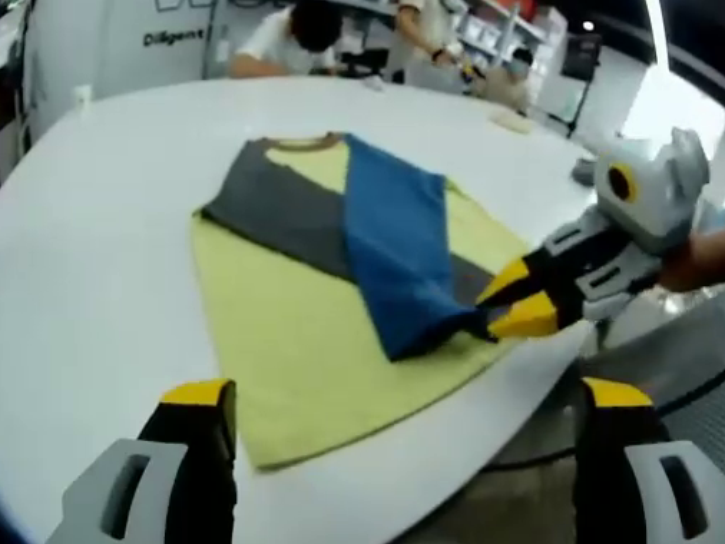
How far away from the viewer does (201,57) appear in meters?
1.779

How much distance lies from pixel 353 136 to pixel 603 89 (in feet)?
17.034

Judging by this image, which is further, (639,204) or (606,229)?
(606,229)

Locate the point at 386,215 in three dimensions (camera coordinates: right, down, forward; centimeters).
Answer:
(2.6, -6.4, 34.0)

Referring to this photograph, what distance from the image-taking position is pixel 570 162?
92.3cm

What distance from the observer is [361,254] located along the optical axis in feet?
0.914

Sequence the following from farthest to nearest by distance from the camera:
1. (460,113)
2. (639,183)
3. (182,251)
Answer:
(460,113) → (182,251) → (639,183)

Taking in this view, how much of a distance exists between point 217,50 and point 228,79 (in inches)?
40.96

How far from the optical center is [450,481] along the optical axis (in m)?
0.148

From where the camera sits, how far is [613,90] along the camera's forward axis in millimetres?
2866

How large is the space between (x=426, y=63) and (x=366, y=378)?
1.654 meters

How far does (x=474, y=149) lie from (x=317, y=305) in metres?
0.598

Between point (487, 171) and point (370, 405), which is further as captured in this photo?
point (487, 171)

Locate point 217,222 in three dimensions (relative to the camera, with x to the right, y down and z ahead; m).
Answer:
(-0.149, -0.047, 0.283)

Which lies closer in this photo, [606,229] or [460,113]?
[606,229]

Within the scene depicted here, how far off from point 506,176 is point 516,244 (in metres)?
0.269

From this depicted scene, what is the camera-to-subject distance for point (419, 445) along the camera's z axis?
16.5 cm

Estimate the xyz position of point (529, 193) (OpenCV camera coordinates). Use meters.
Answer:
(0.320, -0.150, 0.512)

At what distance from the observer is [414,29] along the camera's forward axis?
114.1cm

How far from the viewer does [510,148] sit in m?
0.771

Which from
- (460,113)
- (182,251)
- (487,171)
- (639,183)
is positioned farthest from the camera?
(460,113)

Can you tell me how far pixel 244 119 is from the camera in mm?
520

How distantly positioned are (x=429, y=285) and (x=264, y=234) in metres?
0.159
